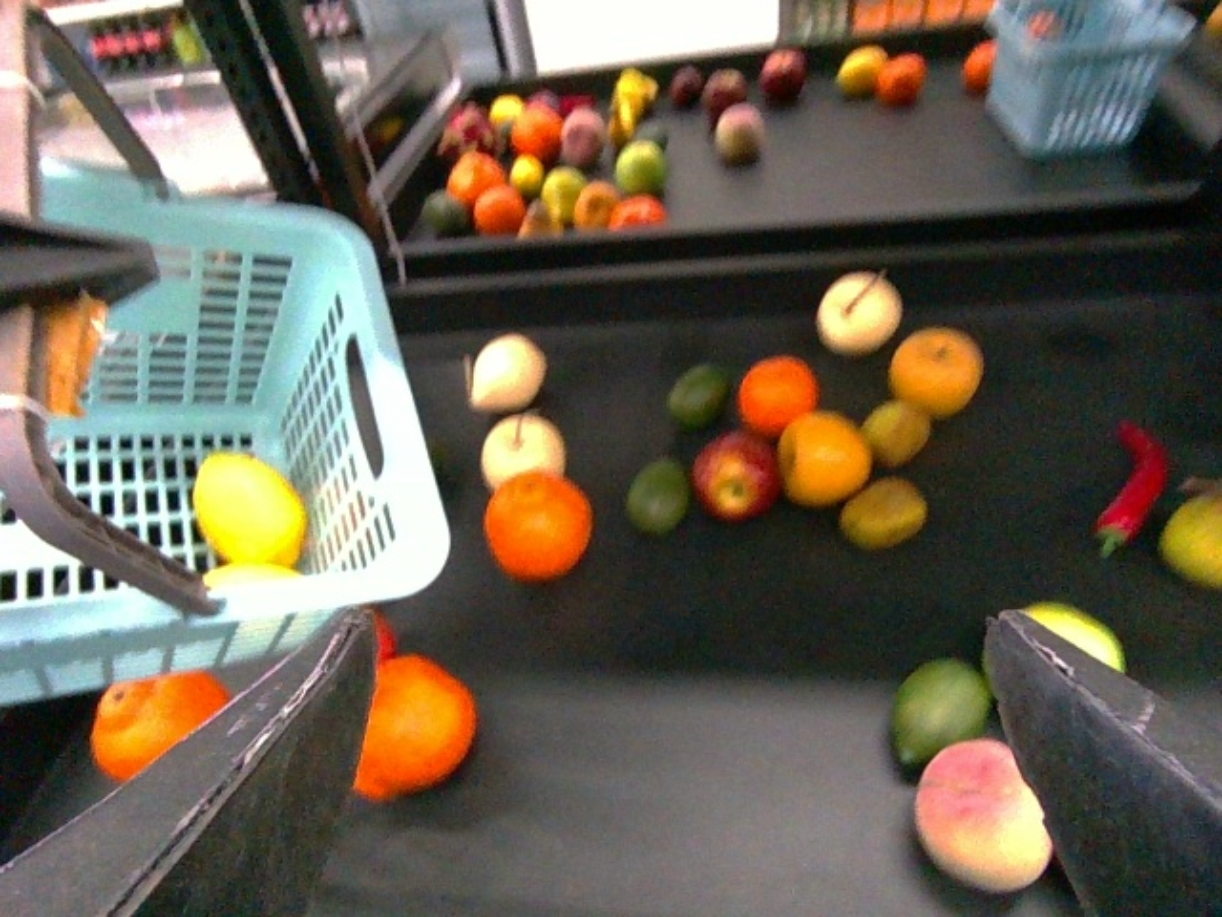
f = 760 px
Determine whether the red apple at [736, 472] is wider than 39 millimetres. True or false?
True
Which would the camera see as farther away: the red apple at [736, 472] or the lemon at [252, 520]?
red apple
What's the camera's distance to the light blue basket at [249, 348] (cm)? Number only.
60.8
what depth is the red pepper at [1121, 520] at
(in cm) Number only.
59.3
